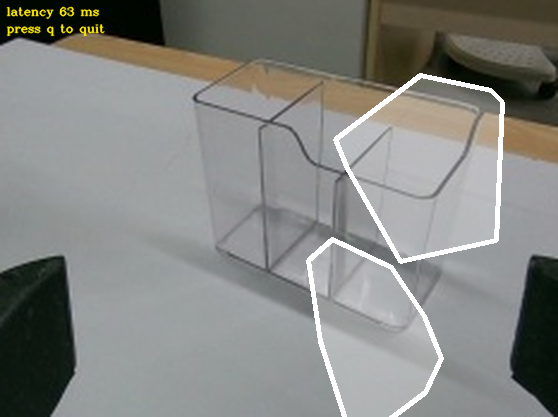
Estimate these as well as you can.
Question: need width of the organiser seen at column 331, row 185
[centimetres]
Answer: 13.0 cm

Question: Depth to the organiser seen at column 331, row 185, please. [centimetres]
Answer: 23.4 cm

